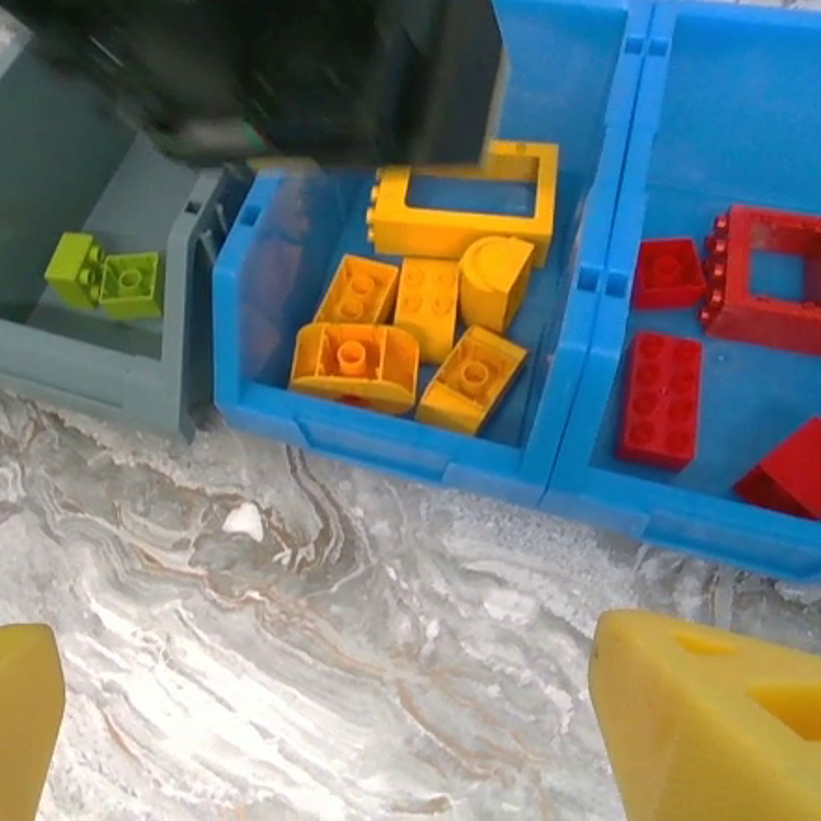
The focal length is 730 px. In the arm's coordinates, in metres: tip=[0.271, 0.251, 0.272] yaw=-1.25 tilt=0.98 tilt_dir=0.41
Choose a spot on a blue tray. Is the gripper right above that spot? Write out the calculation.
Blue tray: pixel (767, 107)
Where the gripper would land: (406, 753)
Error right in the image ≈ 0.204 m
Error up in the image ≈ 0.277 m
Image right, in the arm's axes = (cos(yaw), sin(yaw)) = (cos(-1.25), sin(-1.25)) = (0.315, -0.949)
Image up, in the arm's axes = (-sin(yaw), cos(yaw)) = (0.949, 0.315)
Move = error right × image right + error up × image up = 0.204 × (0.315, -0.949) + 0.277 × (0.949, 0.315) = (0.327, -0.106) m
Target = tip + move = (0.271, 0.251) + (0.327, -0.106) = (0.598, 0.145) m
Length of the move = √(0.327² + (-0.106)²) = 0.344 m
Lined up (within 0.02 m)? 0.344 ≥ 0.02, so no
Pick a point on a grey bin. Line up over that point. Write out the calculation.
Grey bin: pixel (36, 157)
Where the gripper would land: (406, 753)
Error right in the image ≈ -0.183 m
Error up in the image ≈ 0.300 m
Image right, in the arm's axes = (cos(yaw), sin(yaw)) = (cos(-1.25), sin(-1.25)) = (0.315, -0.949)
Image up, in the arm's axes = (-sin(yaw), cos(yaw)) = (0.949, 0.315)
Move = error right × image right + error up × image up = -0.183 × (0.315, -0.949) + 0.300 × (0.949, 0.315) = (0.227, 0.268) m
Target = tip + move = (0.271, 0.251) + (0.227, 0.268) = (0.498, 0.519) m
Length of the move = √(0.227² + 0.268²) = 0.351 m
Already lined up (within 0.02 m)? 0.351 ≥ 0.02, so no
